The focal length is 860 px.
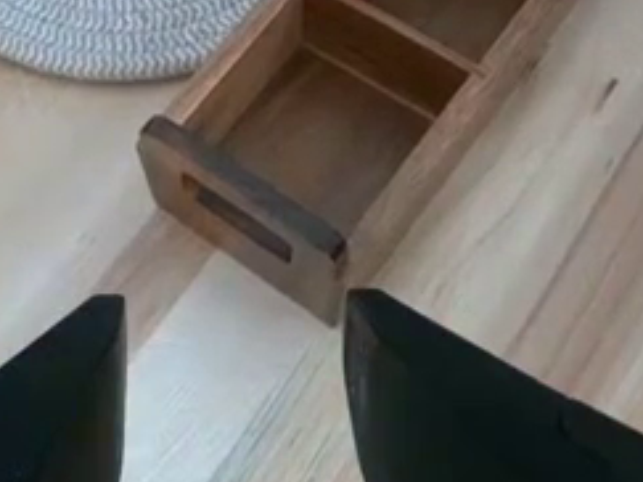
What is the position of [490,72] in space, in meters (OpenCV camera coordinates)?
(0.051, -0.052, 0.275)

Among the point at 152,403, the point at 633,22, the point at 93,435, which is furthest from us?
the point at 633,22

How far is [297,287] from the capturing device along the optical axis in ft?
0.918

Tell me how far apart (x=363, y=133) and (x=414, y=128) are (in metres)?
0.017

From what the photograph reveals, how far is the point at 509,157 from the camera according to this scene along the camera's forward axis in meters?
0.319

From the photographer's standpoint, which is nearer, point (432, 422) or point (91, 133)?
point (432, 422)

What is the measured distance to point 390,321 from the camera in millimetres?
98

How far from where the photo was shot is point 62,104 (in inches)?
12.57

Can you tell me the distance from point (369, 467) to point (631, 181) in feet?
0.798

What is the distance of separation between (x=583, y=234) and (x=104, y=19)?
191 millimetres

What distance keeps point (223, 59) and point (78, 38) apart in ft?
0.262

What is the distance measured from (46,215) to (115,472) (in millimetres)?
224

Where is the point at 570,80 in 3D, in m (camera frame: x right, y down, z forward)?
(0.088, -0.059, 0.331)

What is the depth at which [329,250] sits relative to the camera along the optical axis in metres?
0.236

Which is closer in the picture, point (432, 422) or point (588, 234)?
point (432, 422)

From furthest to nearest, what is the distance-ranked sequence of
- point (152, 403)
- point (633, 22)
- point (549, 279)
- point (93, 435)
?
point (633, 22) > point (549, 279) > point (152, 403) > point (93, 435)

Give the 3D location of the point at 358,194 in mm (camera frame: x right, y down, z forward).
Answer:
(12, -16, 305)

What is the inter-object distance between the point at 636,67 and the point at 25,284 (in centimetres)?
23.5

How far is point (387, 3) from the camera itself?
0.329m

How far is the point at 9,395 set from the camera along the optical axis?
0.241ft

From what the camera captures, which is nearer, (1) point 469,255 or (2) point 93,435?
(2) point 93,435

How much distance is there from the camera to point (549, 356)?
0.970ft

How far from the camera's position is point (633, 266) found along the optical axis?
0.307 meters
